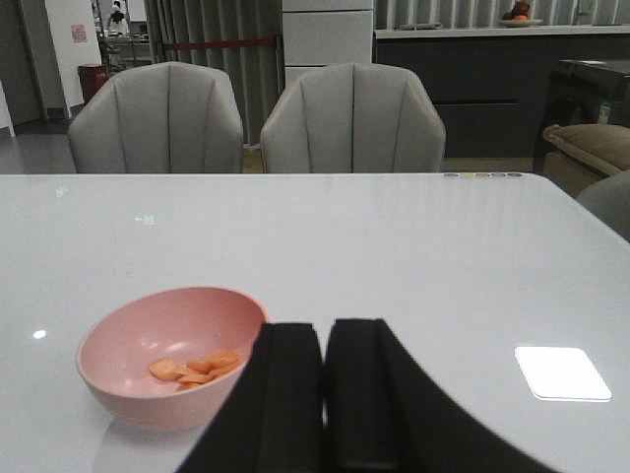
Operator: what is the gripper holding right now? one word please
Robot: nothing
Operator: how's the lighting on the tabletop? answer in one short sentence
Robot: the tabletop is brightly lit, with a few shiny reflections on it.
Operator: Tell me how far into the scene the bowl near (x=149, y=366) sits, measured from the camera. Round it.
Robot: 15 in
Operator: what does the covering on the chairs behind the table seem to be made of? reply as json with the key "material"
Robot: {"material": "fabric"}
Operator: Range to pixel (x=335, y=117)? Round it.
Robot: 50 in
